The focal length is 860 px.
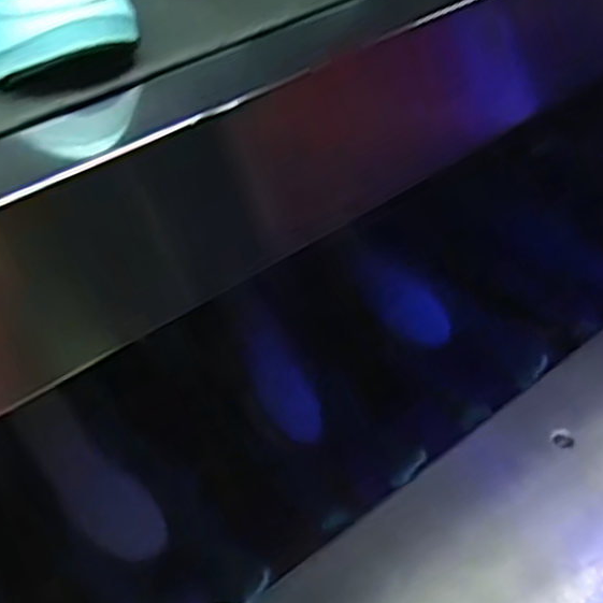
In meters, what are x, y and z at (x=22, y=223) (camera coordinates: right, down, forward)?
(-0.235, -0.065, 0.718)

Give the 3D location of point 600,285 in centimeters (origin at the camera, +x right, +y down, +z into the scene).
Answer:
(35.9, -1.8, 105.0)

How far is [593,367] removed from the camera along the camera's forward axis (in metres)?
0.866

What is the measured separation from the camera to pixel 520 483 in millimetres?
739

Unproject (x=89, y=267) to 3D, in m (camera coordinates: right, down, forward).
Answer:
(-0.185, -0.029, 0.746)

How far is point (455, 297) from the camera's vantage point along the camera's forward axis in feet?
3.232

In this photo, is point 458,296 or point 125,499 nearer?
point 125,499

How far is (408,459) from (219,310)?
0.235 metres

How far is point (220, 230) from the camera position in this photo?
2.581 feet

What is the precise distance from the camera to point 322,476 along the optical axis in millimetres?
794

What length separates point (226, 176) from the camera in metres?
0.777

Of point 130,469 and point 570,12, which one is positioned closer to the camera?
point 130,469

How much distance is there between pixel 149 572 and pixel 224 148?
372 millimetres

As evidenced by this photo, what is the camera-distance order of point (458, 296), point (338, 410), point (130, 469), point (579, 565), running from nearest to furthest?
point (579, 565)
point (130, 469)
point (338, 410)
point (458, 296)

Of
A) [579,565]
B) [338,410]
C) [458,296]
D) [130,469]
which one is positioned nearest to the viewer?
[579,565]

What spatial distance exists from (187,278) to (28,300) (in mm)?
142

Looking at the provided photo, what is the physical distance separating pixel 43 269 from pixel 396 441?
367mm

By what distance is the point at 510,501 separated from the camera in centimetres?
72.4

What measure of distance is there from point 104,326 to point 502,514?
14.93 inches

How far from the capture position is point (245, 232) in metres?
0.793

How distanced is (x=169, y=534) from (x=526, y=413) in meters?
0.352

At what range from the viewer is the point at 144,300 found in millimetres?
769
